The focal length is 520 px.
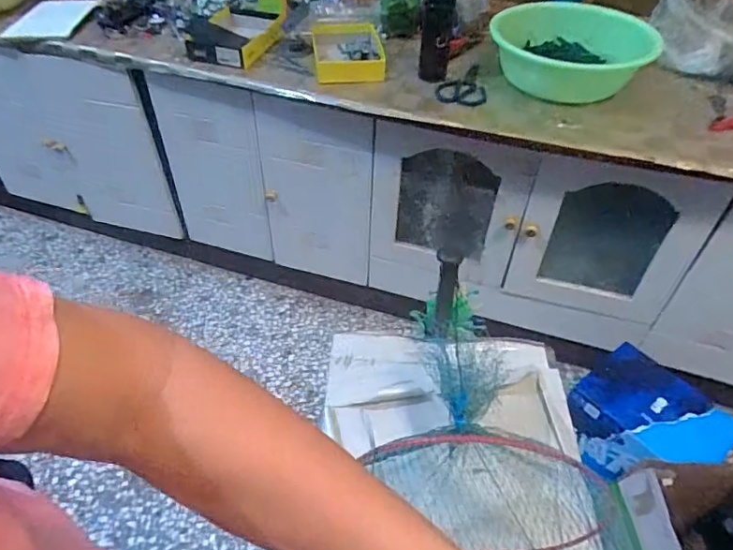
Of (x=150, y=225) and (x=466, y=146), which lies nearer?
(x=466, y=146)

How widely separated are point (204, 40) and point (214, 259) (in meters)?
0.685

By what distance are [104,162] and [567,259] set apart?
126.3 cm

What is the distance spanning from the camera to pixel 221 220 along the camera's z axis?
4.963 feet

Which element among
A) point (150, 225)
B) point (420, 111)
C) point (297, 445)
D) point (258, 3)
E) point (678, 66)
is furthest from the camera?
point (150, 225)

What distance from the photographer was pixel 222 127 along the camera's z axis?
1255 millimetres

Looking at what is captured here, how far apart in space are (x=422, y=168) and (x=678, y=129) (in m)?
0.497

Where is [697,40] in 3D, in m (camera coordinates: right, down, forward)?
(0.698, -0.496, 1.117)

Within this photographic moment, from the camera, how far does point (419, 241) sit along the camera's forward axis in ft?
4.410

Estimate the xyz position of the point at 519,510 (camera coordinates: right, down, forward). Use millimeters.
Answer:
(155, 239, 555)

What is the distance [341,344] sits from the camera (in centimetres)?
70.4

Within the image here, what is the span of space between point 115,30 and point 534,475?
130.7 cm

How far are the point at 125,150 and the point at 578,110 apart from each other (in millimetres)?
1142

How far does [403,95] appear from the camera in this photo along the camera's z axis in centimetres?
107.8

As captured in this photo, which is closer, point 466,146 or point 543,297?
point 466,146

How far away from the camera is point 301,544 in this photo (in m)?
0.246

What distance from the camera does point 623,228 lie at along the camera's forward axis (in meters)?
1.129

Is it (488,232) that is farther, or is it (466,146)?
(488,232)

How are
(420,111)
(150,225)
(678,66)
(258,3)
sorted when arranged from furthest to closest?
(150,225) → (258,3) → (678,66) → (420,111)

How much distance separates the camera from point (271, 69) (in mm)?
1150

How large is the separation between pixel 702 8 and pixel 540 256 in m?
0.620

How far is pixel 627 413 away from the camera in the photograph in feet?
3.654

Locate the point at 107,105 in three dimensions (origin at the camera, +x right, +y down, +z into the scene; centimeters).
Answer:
(-66.8, -43.7, 130.4)
